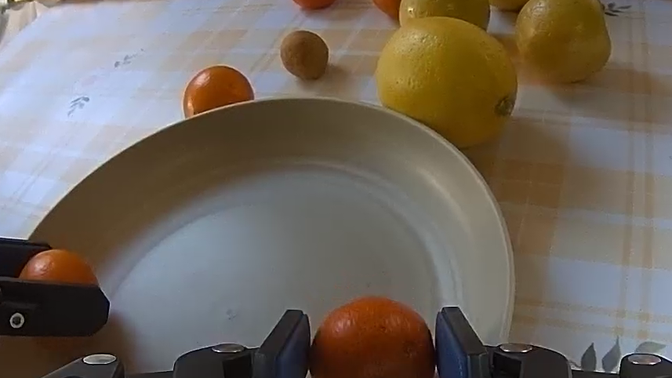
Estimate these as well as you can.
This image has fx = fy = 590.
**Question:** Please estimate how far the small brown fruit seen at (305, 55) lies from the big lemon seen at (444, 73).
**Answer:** Approx. 10.7 centimeters

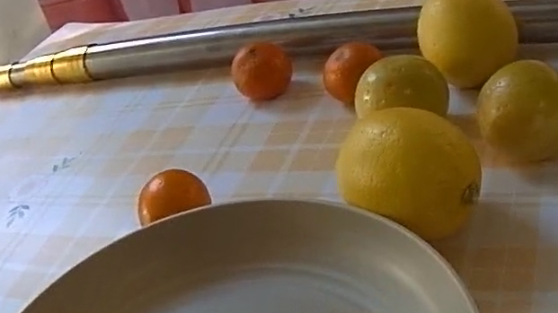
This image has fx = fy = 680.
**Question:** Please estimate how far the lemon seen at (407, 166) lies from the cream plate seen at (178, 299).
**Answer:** Approx. 11.2 centimeters

